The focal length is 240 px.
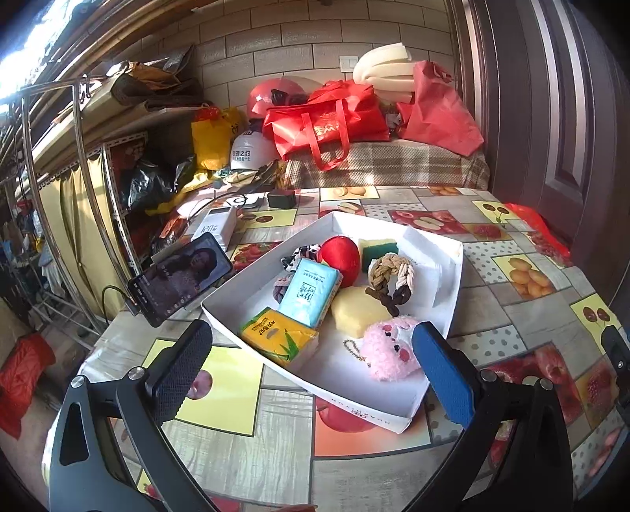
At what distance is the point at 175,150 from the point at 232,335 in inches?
41.39

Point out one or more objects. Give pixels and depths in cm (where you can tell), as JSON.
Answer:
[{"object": "light blue tissue pack", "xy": [309, 292], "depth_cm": 26.3}, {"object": "pink plush toy", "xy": [388, 353], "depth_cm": 19.4}, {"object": "green sponge", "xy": [380, 249]}, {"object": "yellow sponge", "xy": [358, 311], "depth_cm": 25.4}, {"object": "braided rope ring", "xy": [390, 278]}, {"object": "white carton", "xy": [216, 229]}]

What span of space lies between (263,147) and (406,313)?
803 millimetres

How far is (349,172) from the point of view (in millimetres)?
778

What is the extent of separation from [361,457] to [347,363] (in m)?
0.100

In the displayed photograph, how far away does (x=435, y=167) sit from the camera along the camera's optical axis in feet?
2.304

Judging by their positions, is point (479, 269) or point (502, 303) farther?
point (479, 269)

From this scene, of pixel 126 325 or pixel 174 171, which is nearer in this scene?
pixel 126 325

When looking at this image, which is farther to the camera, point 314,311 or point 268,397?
point 314,311

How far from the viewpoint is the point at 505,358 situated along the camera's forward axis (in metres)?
0.197

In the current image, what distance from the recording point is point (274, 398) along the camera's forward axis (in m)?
0.204

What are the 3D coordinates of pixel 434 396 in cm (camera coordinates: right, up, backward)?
(11.9, -13.4, -18.5)

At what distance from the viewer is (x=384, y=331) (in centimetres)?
21.2

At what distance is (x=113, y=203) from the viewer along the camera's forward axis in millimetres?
750

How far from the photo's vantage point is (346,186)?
805mm

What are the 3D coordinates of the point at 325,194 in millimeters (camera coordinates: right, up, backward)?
(38, 173, -650)

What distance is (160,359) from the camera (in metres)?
0.071

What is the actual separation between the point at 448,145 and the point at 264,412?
0.846 meters
